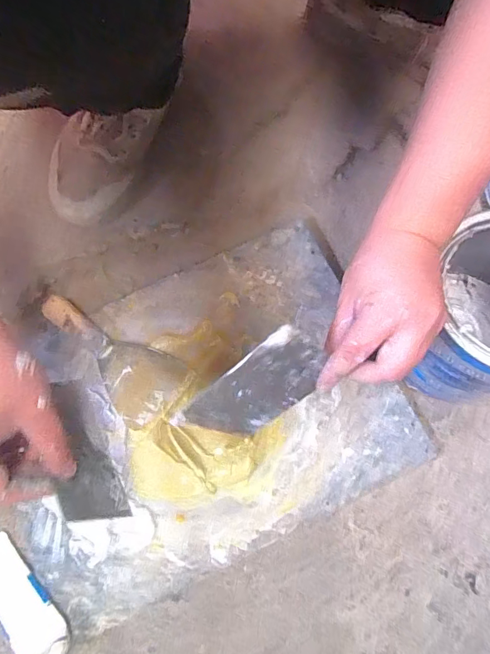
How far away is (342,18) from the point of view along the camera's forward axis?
21.75 inches

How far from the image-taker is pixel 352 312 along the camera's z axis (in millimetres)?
310

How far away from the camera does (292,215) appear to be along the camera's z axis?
1.828ft

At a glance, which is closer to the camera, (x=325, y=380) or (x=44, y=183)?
(x=325, y=380)

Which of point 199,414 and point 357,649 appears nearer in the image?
point 199,414

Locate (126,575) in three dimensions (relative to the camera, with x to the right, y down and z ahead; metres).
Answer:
(-0.122, 0.257, 0.430)

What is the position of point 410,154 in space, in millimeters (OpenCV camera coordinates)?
(121, -127, 306)

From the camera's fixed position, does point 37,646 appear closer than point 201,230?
Yes

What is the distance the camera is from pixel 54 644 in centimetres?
39.6

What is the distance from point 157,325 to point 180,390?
8.4cm

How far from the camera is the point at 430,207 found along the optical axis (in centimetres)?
29.8

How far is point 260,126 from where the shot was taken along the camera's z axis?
0.57m

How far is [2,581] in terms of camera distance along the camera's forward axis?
1.405ft

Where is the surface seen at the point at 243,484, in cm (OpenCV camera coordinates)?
(-0.2, 17.0, 44.9)

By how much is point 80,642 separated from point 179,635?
0.325 ft

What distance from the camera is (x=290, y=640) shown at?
42.5 cm

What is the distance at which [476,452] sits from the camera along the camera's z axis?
0.47 meters

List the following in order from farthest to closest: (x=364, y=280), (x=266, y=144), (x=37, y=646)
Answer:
(x=266, y=144)
(x=37, y=646)
(x=364, y=280)

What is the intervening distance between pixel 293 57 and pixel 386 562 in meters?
0.64

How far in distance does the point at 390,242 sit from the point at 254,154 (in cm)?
33.1

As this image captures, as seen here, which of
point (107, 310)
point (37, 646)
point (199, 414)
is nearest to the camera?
point (199, 414)

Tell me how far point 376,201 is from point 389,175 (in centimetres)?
4.4

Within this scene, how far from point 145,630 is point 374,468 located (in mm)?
291
